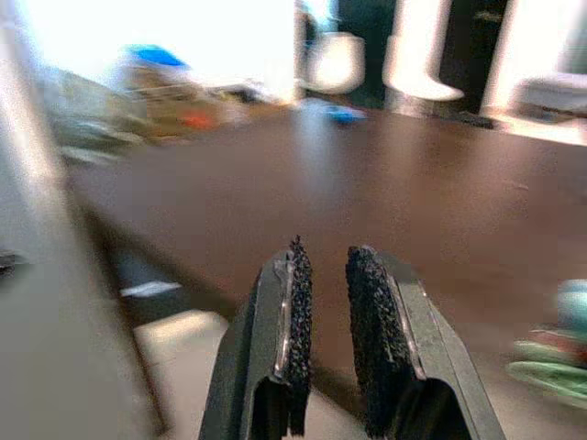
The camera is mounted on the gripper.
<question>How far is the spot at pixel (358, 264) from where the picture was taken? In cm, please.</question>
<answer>The estimated depth of the spot at pixel (358, 264) from the camera is 9.5 cm.</answer>
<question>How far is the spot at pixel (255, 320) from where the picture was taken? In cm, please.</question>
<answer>The estimated depth of the spot at pixel (255, 320) from the camera is 7.8 cm.</answer>
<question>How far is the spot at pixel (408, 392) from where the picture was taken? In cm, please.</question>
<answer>The estimated depth of the spot at pixel (408, 392) from the camera is 6.8 cm.</answer>
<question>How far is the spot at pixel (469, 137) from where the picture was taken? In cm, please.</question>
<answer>The estimated depth of the spot at pixel (469, 137) from the camera is 90.7 cm.</answer>
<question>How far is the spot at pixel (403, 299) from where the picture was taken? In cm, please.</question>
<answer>The estimated depth of the spot at pixel (403, 299) from the camera is 8.0 cm.</answer>
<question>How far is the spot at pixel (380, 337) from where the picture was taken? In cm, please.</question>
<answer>The estimated depth of the spot at pixel (380, 337) from the camera is 7.4 cm.</answer>
